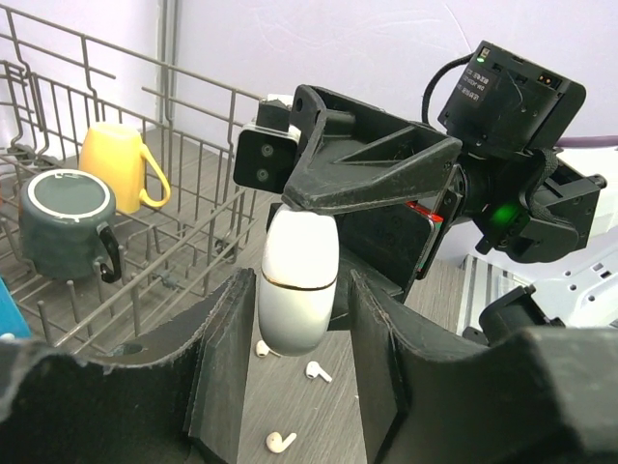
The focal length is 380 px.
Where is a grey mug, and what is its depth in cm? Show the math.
Position in the image: (68, 207)
Endpoints: (19, 230), (109, 224)
Size in pixels = √((109 − 19)² + (230 − 224)²) = 90 px
Physical size ≈ 8.4 cm
Depth = focal length × physical size ÷ size in pixels = 380 × 8.4 ÷ 90 = 35.5 cm
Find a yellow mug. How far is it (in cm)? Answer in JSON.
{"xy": [114, 155], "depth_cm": 46.0}
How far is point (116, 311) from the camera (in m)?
0.429
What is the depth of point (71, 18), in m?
0.596
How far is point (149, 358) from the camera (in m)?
0.067
